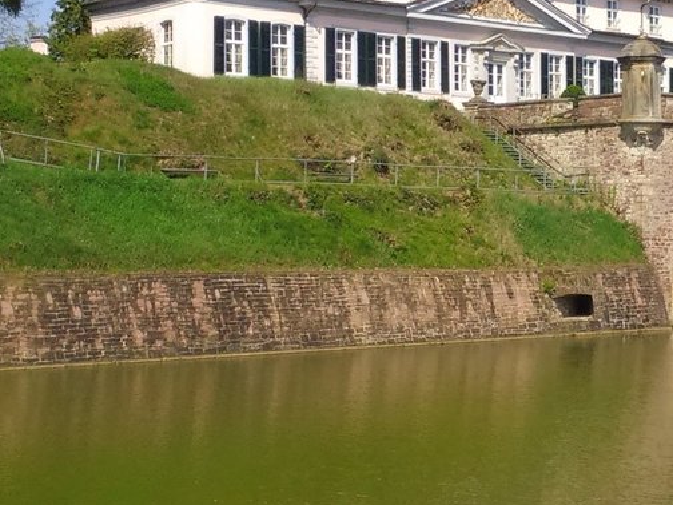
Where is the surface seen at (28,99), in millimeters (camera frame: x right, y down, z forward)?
(-8418, -4207, 42608)

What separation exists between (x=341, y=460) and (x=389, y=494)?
2406 millimetres

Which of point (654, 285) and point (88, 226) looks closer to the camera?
point (88, 226)

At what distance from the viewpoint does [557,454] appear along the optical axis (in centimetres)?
2316

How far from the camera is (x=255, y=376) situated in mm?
32242

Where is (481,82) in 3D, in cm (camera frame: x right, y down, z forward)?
(534, -627, 5581)

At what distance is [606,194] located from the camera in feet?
159

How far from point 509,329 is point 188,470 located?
21.8m

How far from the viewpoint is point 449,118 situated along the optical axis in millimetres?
50531

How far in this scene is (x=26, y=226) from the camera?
3517cm

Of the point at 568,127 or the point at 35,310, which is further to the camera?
the point at 568,127

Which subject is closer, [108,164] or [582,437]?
[582,437]

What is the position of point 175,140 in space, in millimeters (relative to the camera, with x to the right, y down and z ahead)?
(-4505, -3146, 43382)

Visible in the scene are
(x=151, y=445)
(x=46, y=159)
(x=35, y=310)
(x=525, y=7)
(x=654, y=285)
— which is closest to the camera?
(x=151, y=445)

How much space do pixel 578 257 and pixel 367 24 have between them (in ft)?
41.2

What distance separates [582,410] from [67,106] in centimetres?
2064

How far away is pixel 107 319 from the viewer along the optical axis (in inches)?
1345

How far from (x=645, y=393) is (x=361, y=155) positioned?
17.7 meters

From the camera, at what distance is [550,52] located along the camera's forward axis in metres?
58.0

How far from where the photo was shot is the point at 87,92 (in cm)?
4365

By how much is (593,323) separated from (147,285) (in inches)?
601

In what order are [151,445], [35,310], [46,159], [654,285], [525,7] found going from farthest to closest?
1. [525,7]
2. [654,285]
3. [46,159]
4. [35,310]
5. [151,445]

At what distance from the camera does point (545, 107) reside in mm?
51271
